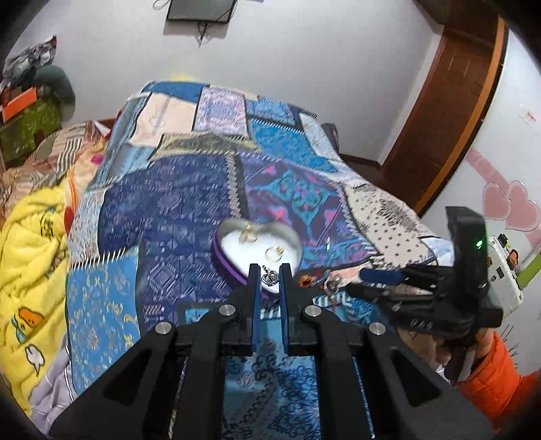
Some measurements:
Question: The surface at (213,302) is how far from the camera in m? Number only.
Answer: 0.184

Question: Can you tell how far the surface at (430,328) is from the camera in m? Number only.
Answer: 0.118

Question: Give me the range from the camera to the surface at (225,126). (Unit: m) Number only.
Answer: 0.567

